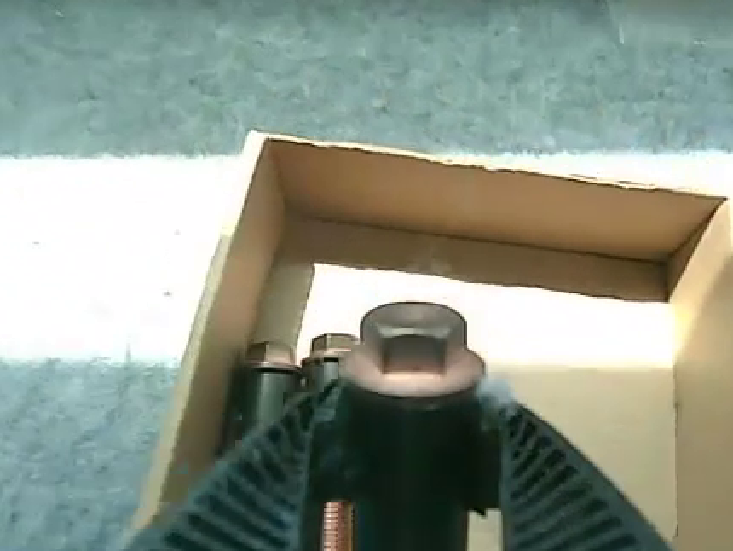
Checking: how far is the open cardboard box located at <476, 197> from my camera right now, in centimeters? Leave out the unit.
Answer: 24.7
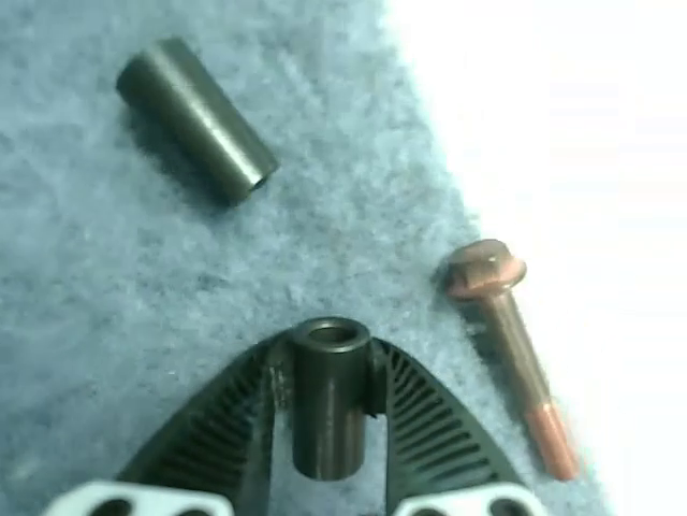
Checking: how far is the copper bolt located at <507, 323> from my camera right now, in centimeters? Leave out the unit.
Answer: 12.5
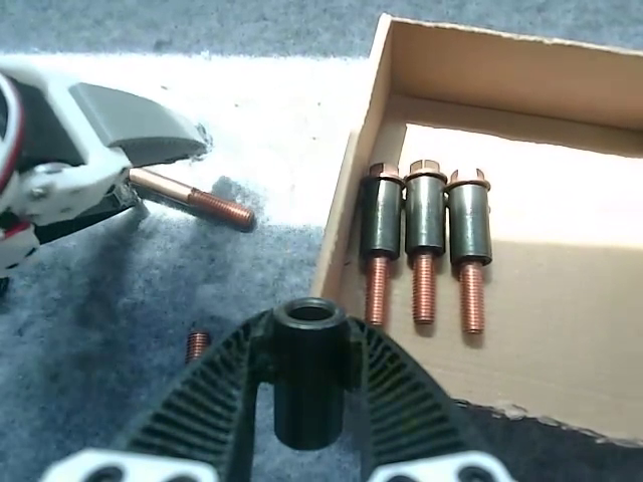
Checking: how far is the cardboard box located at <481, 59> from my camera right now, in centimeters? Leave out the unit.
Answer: 21.1
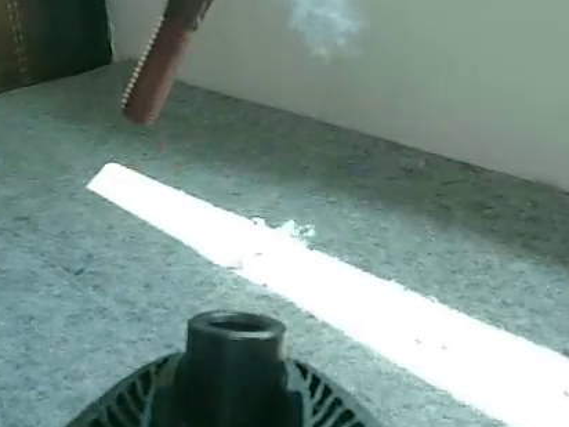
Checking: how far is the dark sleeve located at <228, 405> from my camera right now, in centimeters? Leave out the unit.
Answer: 11.4
